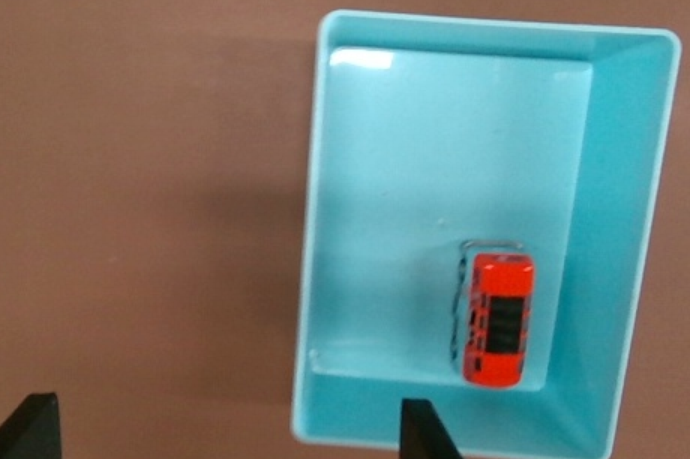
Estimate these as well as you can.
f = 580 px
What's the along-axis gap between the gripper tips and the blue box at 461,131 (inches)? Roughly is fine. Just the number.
14
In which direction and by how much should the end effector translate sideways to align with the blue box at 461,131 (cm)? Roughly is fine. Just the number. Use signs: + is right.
17
